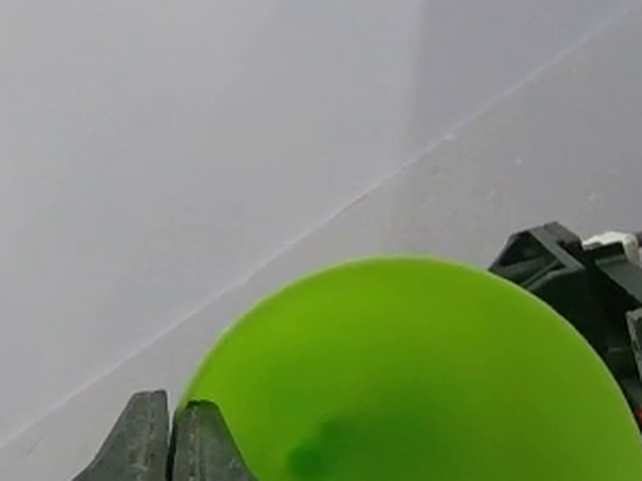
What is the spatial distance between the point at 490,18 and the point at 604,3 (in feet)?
0.346

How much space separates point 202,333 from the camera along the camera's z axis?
618 mm

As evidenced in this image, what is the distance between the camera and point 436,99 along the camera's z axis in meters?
0.725

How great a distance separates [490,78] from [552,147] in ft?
0.250

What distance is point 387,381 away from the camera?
0.179 metres

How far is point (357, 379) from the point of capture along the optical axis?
0.179 m

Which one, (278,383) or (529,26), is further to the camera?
(529,26)

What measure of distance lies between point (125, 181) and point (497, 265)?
0.406 meters

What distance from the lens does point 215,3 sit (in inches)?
27.98

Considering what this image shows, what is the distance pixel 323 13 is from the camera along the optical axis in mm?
729

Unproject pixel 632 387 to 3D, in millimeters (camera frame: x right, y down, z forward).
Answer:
(89, 43, 257)

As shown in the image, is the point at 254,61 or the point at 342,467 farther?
the point at 254,61

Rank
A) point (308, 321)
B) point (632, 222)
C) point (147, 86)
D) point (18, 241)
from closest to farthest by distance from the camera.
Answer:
point (308, 321) → point (18, 241) → point (147, 86) → point (632, 222)

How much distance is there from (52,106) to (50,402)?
235mm

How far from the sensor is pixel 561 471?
0.539ft

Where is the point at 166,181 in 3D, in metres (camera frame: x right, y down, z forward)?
(-0.120, -0.046, 0.651)

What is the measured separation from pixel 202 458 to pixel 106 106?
1.935ft

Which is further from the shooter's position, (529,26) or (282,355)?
(529,26)

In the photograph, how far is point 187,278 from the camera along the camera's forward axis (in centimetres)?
62.9

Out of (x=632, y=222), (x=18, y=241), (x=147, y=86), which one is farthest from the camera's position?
(x=632, y=222)

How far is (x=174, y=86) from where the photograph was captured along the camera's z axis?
67.8 cm

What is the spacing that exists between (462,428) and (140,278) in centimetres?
47.4

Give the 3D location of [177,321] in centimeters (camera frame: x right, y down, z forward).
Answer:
(-10.7, 6.0, 61.7)
